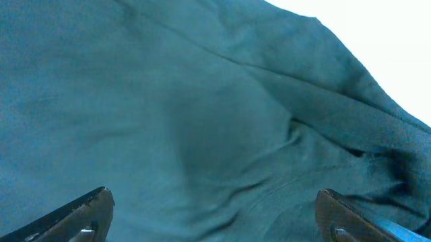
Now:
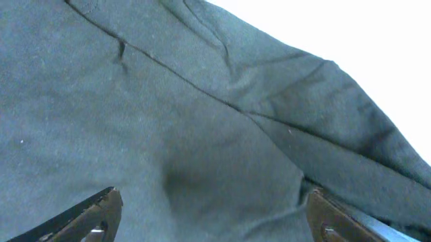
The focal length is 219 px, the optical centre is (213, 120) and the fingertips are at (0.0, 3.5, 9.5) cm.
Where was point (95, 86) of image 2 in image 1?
[106, 47]
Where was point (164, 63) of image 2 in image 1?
[168, 25]
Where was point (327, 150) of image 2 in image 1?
[311, 92]
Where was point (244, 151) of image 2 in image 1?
[241, 96]
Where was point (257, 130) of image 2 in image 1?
[251, 78]
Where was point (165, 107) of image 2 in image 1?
[169, 63]
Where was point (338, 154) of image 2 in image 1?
[319, 94]
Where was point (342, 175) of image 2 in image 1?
[323, 112]
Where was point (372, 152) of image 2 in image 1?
[348, 92]
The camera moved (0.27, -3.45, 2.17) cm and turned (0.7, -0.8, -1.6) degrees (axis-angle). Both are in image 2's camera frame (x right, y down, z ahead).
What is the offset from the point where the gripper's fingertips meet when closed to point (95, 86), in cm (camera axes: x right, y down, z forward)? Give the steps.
In image 1: (106, 47)
Lens distortion: small
Without the rotation = (106, 47) rotated by (-0.7, 0.8, 1.6) degrees = (112, 48)
Shift in y = 48 - 86 = -38 px
Pixels from centre = 48 - 120 = -72 px
Depth = (focal length × move down - pixels from centre × move ahead) / shift = (219 × (-3.45) - (-72) × 2.17) / (-38) = (-755.55 - (-156.24)) / (-38) = -599.31 / (-38) = 15.8 cm
Right of the camera = (x - centre x) × depth / focal length = (95 - 213) × 15.8 / 219 = -8.5 cm
Down from the camera = (y - centre y) × depth / focal length = (86 - 120) × 15.8 / 219 = -2.5 cm
From the fingertips = (right, down, depth) - fingertips = (-8.5, -2.5, 15.8) - (0.0, 3.5, 9.5) = (-8.5, -6.0, 6.3) cm
Between the fingers? no
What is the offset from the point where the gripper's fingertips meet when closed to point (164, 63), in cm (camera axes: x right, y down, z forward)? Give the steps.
In image 1: (168, 25)
Lens distortion: small
Without the rotation = (168, 25) rotated by (-0.7, 0.8, 1.6) degrees = (174, 27)
Shift in y = 27 - 63 = -36 px
Pixels from centre = 27 - 120 = -93 px
Depth = (focal length × move down - pixels from centre × move ahead) / shift = (219 × (-3.45) - (-93) × 2.17) / (-36) = (-755.55 - (-201.81)) / (-36) = -553.74 / (-36) = 15.4 cm
Right of the camera = (x - centre x) × depth / focal length = (164 - 213) × 15.4 / 219 = -3.4 cm
Down from the camera = (y - centre y) × depth / focal length = (63 - 120) × 15.4 / 219 = -4.0 cm
From the fingertips = (right, down, depth) - fingertips = (-3.4, -4.0, 15.4) - (0.0, 3.5, 9.5) = (-3.4, -7.5, 5.9) cm
Between the fingers? no
